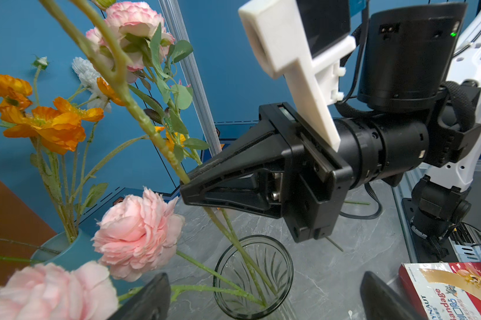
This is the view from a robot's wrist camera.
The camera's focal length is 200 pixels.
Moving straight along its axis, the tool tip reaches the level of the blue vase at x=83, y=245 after 19 cm.
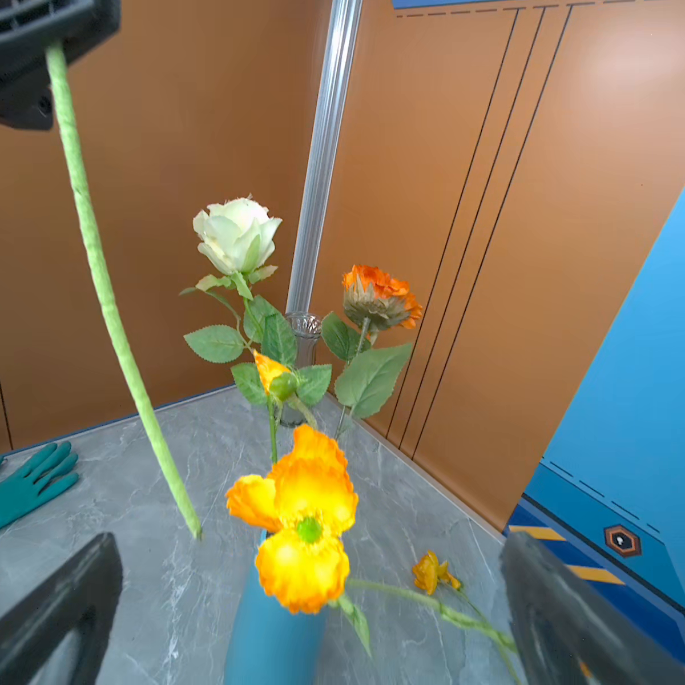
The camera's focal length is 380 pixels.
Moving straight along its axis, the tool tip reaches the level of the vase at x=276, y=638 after 13 cm.
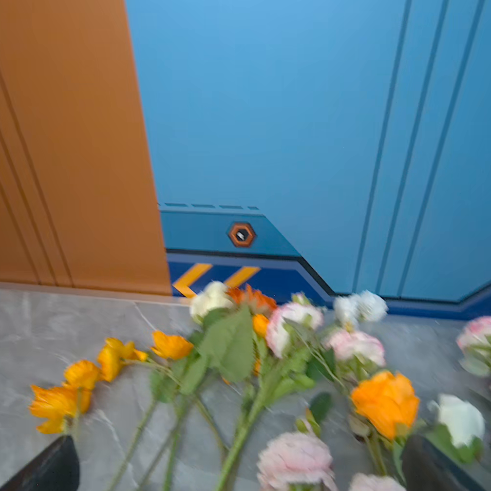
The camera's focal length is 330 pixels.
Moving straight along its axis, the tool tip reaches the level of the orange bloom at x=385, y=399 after 18 cm.
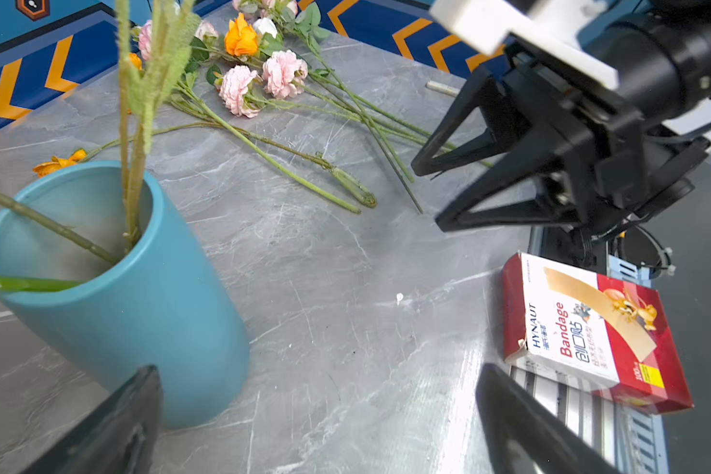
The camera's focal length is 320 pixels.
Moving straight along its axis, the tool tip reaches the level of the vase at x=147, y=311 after 5 cm.
